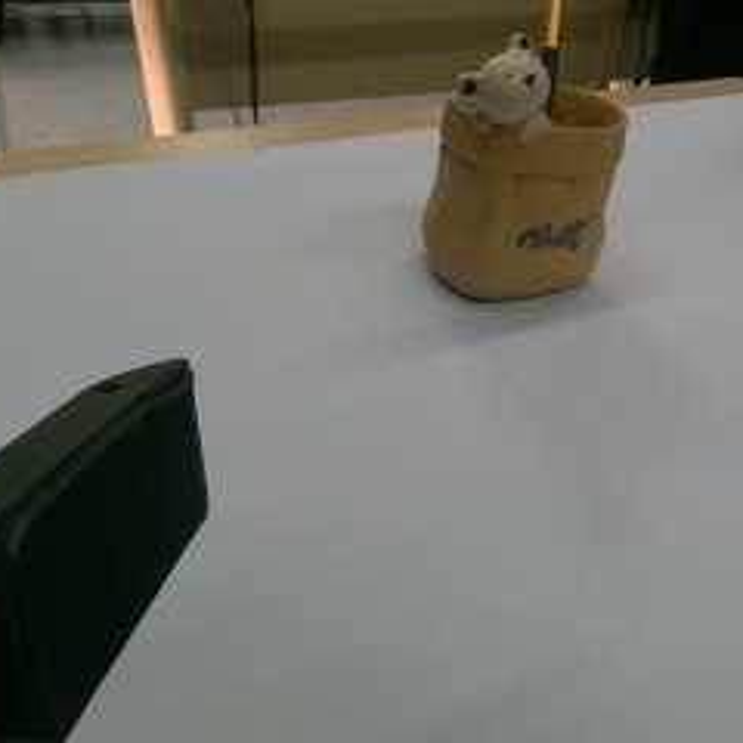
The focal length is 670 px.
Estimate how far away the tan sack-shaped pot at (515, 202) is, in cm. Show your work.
True size ≈ 7.3 cm
Edge pixels: (437, 175), (604, 209)
Size in the image = sqrt((604 - 437)^2 + (209 - 175)^2) = 170 px
Depth = focal length * true size / size in the image = 670 * 7.3 / 170 = 28.8 cm
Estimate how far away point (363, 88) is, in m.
1.646
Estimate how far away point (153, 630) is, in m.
0.167
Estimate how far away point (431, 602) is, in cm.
18.0
